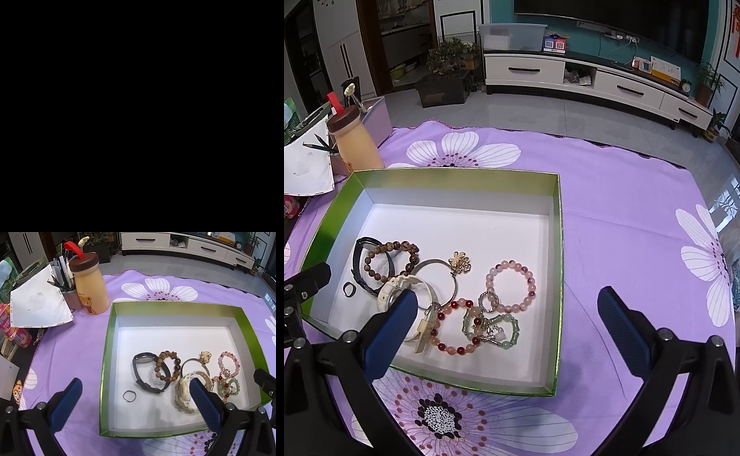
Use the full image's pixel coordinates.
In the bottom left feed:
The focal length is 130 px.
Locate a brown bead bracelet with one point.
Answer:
[167,365]

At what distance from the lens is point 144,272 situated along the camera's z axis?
3.944ft

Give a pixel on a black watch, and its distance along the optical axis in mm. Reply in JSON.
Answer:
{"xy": [142, 370], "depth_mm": 230}

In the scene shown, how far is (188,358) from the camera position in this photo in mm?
238

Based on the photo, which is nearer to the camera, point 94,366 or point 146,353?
point 146,353

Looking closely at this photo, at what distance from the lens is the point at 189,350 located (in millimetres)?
247

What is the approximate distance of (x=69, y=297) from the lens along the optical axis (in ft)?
0.88

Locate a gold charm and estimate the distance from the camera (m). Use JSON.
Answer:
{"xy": [205, 356], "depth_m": 0.225}

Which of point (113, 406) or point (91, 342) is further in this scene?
point (91, 342)

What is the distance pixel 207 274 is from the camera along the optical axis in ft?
4.06

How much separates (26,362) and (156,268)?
141.2 centimetres

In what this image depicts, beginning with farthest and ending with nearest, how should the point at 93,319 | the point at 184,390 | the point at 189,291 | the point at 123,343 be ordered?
the point at 189,291
the point at 93,319
the point at 123,343
the point at 184,390

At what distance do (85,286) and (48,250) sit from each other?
2.45 metres

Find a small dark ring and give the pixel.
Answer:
(129,396)

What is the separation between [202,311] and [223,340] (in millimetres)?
92

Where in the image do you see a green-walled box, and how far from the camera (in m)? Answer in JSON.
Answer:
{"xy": [107, 342], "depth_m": 0.178}

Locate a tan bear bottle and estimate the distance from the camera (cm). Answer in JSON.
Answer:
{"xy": [89, 284], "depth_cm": 23.7}

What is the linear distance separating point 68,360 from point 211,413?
0.26m

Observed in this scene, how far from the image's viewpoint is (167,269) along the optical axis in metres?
1.25

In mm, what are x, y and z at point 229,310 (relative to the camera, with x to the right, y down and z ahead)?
(198, -71, 225)

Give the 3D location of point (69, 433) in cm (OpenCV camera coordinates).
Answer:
(-11.9, 15.9, 16.8)

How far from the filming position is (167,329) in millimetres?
272

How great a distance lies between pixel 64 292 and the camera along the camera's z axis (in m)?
0.26
